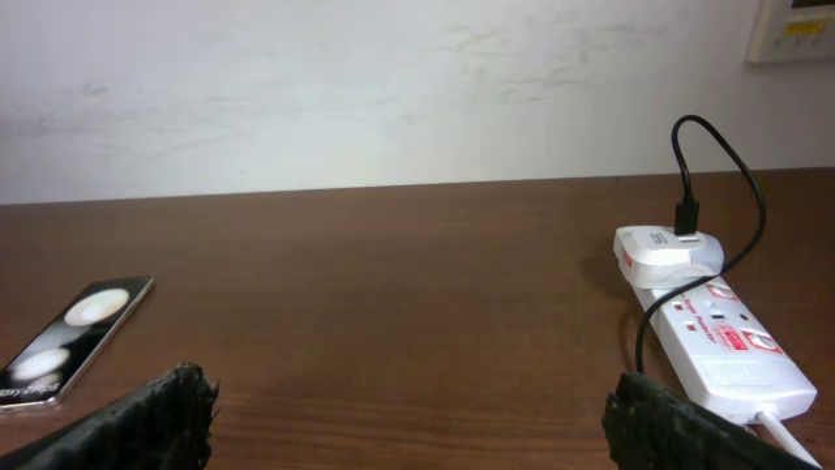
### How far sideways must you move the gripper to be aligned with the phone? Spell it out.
thirty-one centimetres to the left

